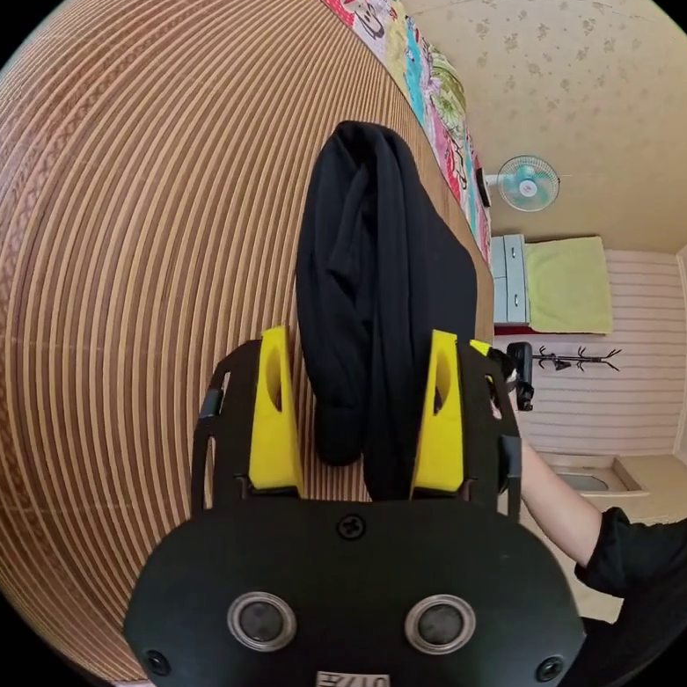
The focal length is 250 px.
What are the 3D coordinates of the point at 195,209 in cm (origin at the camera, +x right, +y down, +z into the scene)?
(-10.9, -9.5, 14.7)

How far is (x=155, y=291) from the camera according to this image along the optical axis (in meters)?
0.134

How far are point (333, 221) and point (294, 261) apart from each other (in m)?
0.057

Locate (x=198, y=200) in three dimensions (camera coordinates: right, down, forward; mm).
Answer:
(-109, -103, 146)

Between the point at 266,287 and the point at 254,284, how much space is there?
0.52 inches

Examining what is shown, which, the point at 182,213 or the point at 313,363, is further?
the point at 313,363

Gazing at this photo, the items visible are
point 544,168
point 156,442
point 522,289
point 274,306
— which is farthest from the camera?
point 522,289

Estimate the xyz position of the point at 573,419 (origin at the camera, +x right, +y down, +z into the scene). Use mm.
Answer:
(2803, 977, 2131)

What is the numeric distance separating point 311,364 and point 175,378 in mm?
117

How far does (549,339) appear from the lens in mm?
2308

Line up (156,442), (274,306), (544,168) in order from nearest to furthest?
(156,442) → (274,306) → (544,168)

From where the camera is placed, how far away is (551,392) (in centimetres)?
231.8

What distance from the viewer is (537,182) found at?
106.9 cm

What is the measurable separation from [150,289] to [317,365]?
14.8 cm

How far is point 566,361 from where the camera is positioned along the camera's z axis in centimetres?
215.2

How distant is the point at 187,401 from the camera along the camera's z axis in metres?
0.157

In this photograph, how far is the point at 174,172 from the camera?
127 mm

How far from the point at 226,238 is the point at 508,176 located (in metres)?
1.859

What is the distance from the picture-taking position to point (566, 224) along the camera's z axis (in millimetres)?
1807

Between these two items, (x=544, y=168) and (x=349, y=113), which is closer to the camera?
(x=349, y=113)

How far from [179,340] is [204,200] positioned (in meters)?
0.104

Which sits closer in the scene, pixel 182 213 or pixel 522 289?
pixel 182 213

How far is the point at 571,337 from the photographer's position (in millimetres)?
2138
